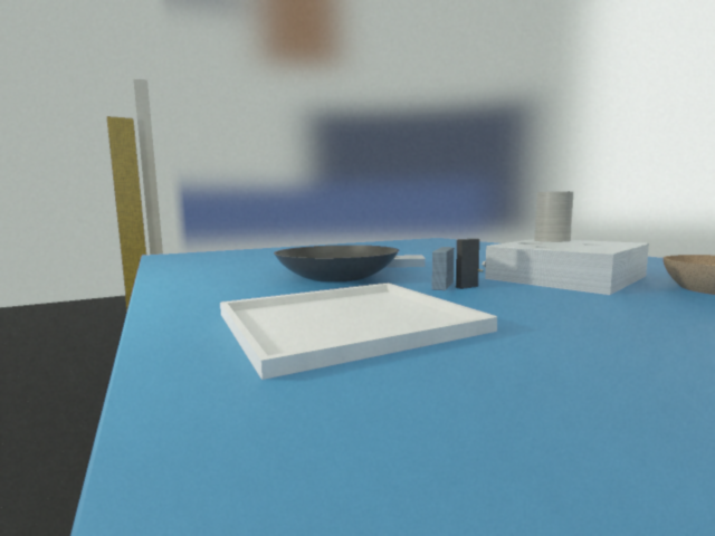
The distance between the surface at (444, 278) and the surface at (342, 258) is 11.6 centimetres.
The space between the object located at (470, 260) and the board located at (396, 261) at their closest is 15.7 centimetres.
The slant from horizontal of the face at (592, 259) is 90 deg.
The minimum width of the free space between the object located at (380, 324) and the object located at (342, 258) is 4.8 centimetres.
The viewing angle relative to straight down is 81 deg.
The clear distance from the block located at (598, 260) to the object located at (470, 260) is 5.1 centimetres.
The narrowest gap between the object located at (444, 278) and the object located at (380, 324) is 5.0 centimetres.
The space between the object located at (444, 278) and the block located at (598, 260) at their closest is 4.9 centimetres.
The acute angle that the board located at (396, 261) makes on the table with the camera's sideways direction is 3 deg.
